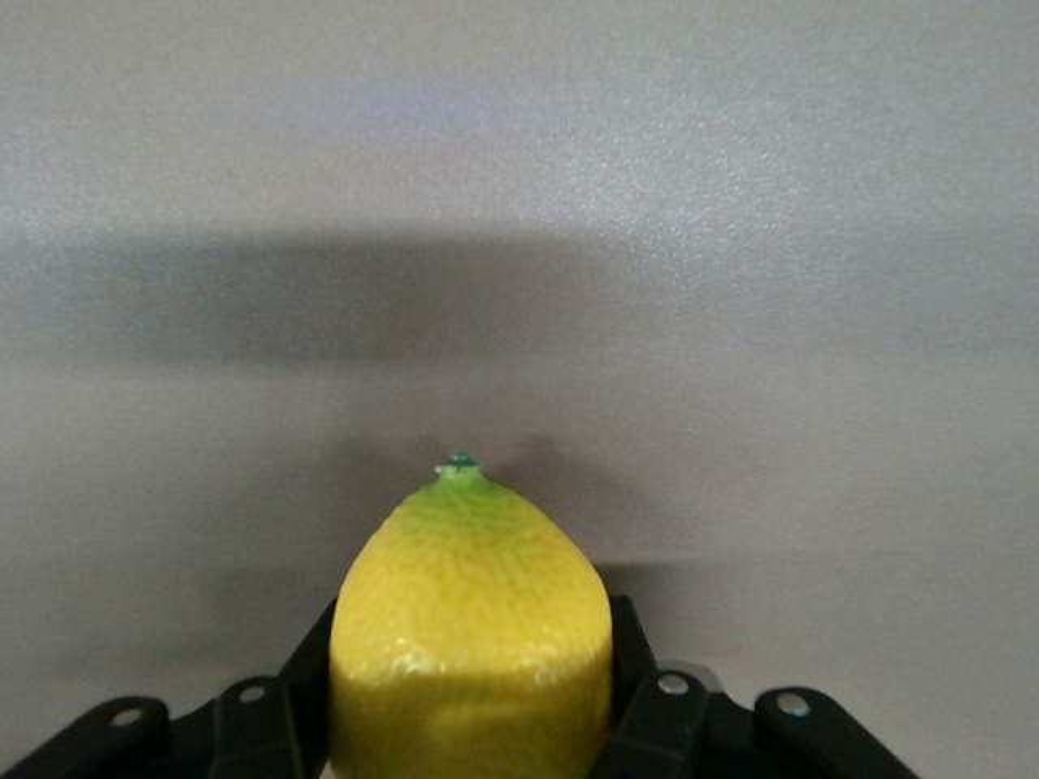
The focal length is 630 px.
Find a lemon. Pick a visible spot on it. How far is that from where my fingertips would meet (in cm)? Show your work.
Where the fingertips would meet: pixel (481, 620), depth ≈ 16.4 cm
Lemon: pixel (471, 648), depth ≈ 10.5 cm
Ahead = object depth − fingertip depth = 10.5 − 16.4 = -5.9 cm
Right of the fingertips ≈ 0.2 cm
Down from the fingertips ≈ -1.7 cm
Distance = √(ahead² + right² + down²) = √((-5.9)² + 0.2² + (-1.7)²) = 6.1 cm
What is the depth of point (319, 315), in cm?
14.5
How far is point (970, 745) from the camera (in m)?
0.171
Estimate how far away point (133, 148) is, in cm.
13.7
